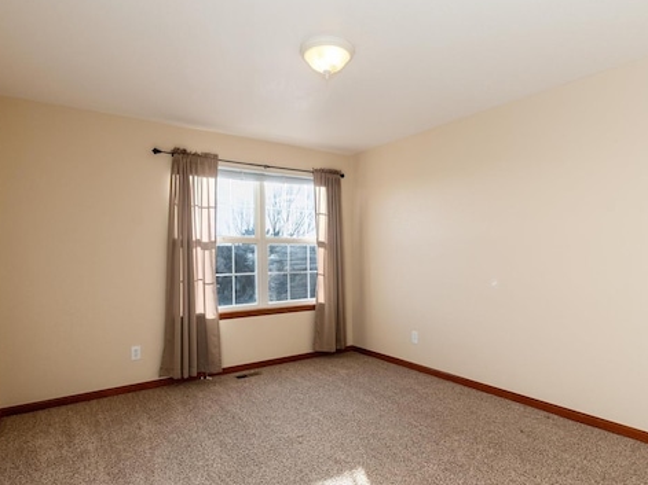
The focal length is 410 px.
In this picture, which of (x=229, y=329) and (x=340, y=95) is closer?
(x=340, y=95)

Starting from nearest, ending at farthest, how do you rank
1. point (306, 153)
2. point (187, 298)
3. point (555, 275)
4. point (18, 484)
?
1. point (18, 484)
2. point (555, 275)
3. point (187, 298)
4. point (306, 153)

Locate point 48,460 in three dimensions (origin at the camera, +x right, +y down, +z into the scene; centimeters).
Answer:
(-159, 127, 246)

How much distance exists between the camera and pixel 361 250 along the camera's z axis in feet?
16.3

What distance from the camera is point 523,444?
249cm

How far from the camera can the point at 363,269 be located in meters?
4.93

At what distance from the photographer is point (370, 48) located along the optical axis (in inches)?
97.5

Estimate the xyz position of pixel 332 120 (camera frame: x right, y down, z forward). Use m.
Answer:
(0.08, -1.11, 3.79)

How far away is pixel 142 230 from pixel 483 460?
10.5 ft

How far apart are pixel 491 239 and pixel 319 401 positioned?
1962 millimetres

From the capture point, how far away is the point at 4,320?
3.21 meters

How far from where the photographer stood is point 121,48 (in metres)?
2.53

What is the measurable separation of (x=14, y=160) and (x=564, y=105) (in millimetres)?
4128

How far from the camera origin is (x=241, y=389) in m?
3.65

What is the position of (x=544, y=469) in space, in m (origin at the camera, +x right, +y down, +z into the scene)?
(1.21, 1.24, 2.19)

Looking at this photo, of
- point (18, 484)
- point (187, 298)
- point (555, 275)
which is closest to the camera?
point (18, 484)

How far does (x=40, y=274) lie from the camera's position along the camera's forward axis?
11.0 ft

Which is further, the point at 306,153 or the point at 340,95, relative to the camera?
the point at 306,153

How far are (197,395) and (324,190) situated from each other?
2473 millimetres

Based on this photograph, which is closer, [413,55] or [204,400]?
[413,55]

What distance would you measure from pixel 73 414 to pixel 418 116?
367cm

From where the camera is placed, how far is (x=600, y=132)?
9.01ft

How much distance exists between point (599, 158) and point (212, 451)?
315 centimetres
